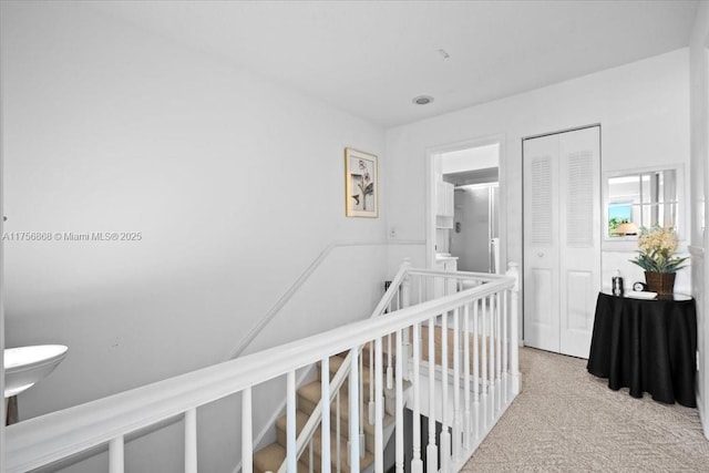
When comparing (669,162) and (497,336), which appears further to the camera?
(669,162)

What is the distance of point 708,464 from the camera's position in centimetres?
167

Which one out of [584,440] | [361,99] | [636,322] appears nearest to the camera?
[584,440]

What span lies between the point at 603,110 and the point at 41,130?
3.96 meters

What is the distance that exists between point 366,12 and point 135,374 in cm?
272

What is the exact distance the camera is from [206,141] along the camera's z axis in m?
2.62

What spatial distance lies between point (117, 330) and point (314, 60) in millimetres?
2357

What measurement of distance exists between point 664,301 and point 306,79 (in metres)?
3.12

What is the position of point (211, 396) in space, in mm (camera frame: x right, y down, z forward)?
(-324, 360, 786)

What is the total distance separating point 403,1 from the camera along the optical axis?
2.10 metres

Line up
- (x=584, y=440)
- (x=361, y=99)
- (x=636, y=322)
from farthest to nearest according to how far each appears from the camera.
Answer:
(x=361, y=99)
(x=636, y=322)
(x=584, y=440)

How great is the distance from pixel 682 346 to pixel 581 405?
70cm

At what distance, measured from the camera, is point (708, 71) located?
1.92 metres

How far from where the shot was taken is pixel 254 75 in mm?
2947

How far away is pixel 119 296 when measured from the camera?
2.16 metres

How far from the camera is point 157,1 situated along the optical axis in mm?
2072

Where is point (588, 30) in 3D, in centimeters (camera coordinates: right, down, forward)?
(160, -140, 238)

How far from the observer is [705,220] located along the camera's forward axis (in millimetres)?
1856

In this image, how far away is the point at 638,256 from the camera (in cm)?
271

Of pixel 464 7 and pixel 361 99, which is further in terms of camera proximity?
pixel 361 99

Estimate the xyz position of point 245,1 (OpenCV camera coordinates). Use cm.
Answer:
(-65, -140, 208)

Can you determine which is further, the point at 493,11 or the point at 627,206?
the point at 627,206

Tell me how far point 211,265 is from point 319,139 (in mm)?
1679
